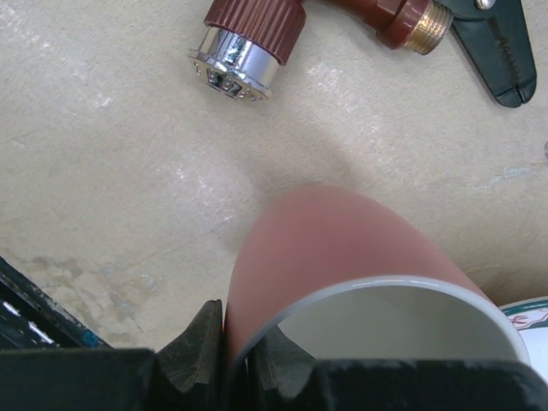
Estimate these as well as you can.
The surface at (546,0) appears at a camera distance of 7.4 inches.
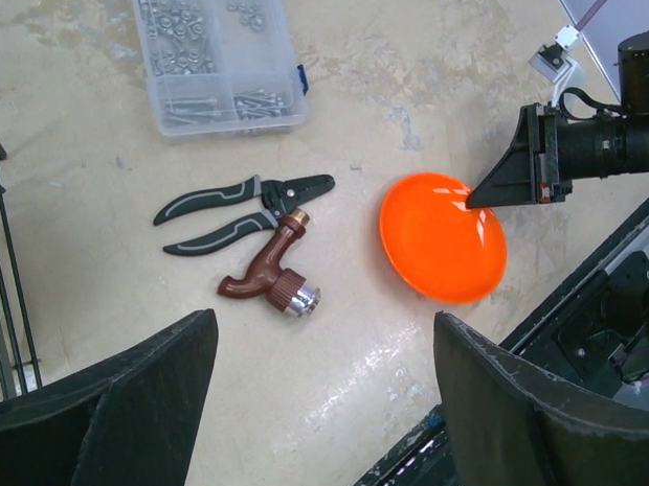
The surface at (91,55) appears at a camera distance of 16.5 inches.
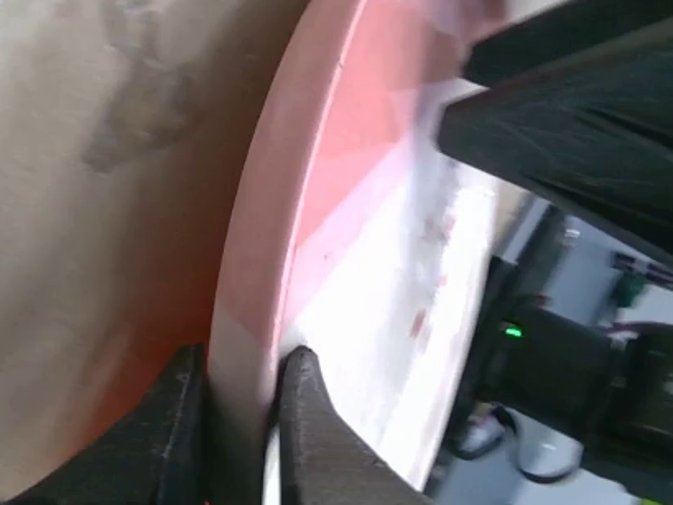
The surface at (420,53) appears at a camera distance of 8.1 inches.
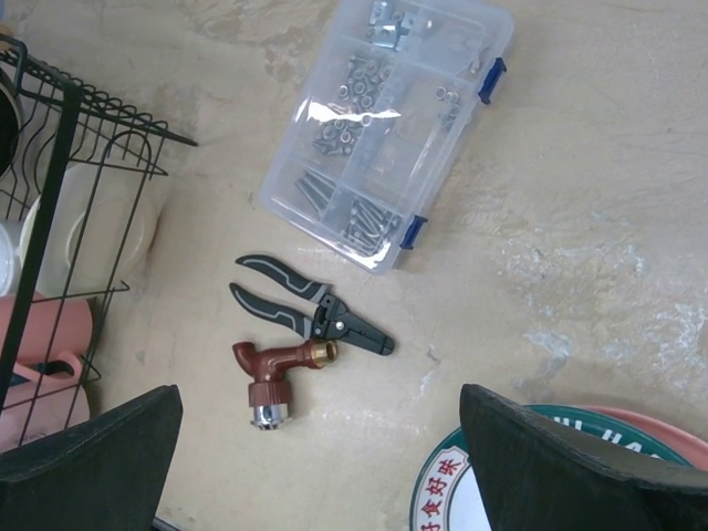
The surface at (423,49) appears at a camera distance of 14.3 inches.
